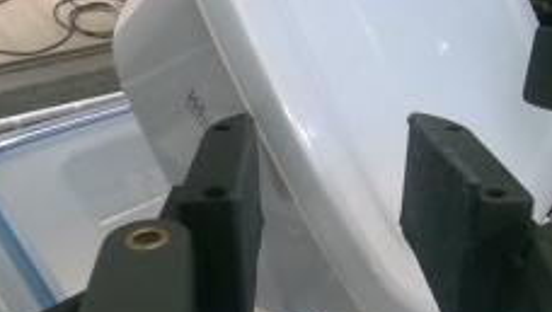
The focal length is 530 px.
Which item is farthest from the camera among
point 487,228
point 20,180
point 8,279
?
point 20,180

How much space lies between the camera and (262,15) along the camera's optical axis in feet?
0.378

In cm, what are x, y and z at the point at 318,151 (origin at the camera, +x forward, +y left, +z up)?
(11.2, -0.9, 0.1)

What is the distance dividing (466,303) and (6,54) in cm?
192.3

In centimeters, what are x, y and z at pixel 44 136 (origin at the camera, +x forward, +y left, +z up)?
(19.3, 8.4, 0.7)

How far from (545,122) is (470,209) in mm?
154

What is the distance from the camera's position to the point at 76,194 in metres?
0.178

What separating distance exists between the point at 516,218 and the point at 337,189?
43 mm

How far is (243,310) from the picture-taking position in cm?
8.3

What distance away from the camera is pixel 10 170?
0.591 ft

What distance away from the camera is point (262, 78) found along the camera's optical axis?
0.366 ft

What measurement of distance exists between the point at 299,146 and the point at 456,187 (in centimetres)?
3.8

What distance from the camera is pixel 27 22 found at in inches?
74.64

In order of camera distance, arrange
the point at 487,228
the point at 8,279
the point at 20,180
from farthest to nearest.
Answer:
1. the point at 20,180
2. the point at 8,279
3. the point at 487,228

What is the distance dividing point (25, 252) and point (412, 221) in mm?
118

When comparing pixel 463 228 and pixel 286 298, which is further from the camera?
pixel 286 298

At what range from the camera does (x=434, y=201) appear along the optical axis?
0.091 metres

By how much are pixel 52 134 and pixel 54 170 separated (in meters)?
0.018

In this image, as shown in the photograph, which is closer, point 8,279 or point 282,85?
point 282,85

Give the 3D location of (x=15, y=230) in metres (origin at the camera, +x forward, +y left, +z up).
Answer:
(0.164, 0.080, -0.023)

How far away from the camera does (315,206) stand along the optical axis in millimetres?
113

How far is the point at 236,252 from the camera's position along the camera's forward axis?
0.080 m
